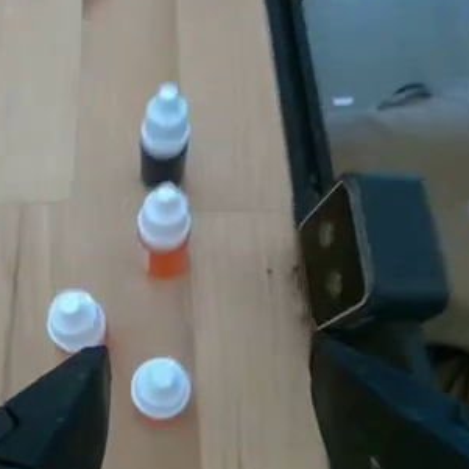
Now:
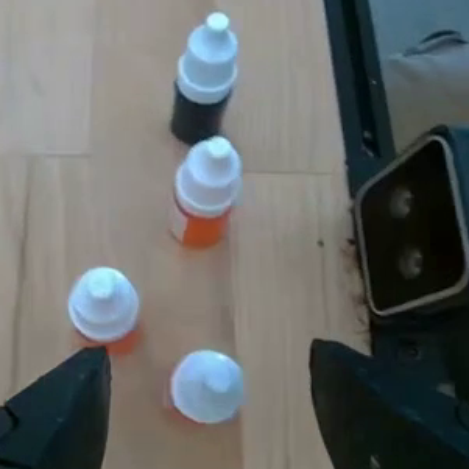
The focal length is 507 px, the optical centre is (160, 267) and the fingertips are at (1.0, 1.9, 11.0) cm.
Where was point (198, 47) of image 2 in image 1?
[154, 113]
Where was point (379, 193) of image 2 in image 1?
[311, 227]
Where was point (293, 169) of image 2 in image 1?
[246, 208]
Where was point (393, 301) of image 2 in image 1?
[325, 318]
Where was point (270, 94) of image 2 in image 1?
[227, 148]
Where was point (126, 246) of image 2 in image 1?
[101, 277]
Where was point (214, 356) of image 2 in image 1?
[166, 362]
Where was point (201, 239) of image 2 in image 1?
[164, 269]
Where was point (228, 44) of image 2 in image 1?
[179, 110]
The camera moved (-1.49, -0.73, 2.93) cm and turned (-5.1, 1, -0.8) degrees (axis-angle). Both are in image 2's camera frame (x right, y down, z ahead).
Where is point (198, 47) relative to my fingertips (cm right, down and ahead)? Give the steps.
Match in image 1: (154, 113)
Lens distortion: small
Corrected for the turn = (154, 113) rotated by (5.1, -1, 0.8) degrees = (147, 62)
Shift in x = 147 - 198 = -51 px
Pixels from centre = 147 - 160 = -13 px
Depth = (focal length * move right - pixels from centre * move ahead) / shift = (507 * (-1.49) - (-13) * 2.93) / (-51) = (-755.43 - (-38.09)) / (-51) = -717.34 / (-51) = 14.1 cm
Right of the camera = (x - centre x) * depth / focal length = (198 - 160) * 14.1 / 507 = 1.1 cm
Down from the camera = (y - centre y) * depth / focal length = (47 - 267) * 14.1 / 507 = -6.1 cm
From the fingertips = (right, down, depth) - fingertips = (1.1, -6.1, 14.1) - (1.0, 1.9, 11.0) = (0.1, -8.0, 3.1) cm
Is that point where the fingertips would close? no
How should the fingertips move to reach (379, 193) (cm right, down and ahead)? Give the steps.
Match in image 1: (311, 227)
Lens distortion: small
Corrected for the turn = (311, 227) rotated by (5.1, -1, 0.8) degrees = (304, 184)
Shift in x = 304 - 379 = -75 px
Pixels from centre = 304 - 160 = 144 px
Depth = (focal length * move right - pixels from centre * move ahead) / shift = (507 * (-1.49) - 144 * 2.93) / (-75) = (-755.43 - 421.92) / (-75) = -1177.35 / (-75) = 15.7 cm
Right of the camera = (x - centre x) * depth / focal length = (379 - 160) * 15.7 / 507 = 6.8 cm
Down from the camera = (y - centre y) * depth / focal length = (193 - 267) * 15.7 / 507 = -2.3 cm
From the fingertips = (right, down, depth) - fingertips = (6.8, -2.3, 15.7) - (1.0, 1.9, 11.0) = (5.8, -4.2, 4.7) cm
Is that point where the fingertips would close? no
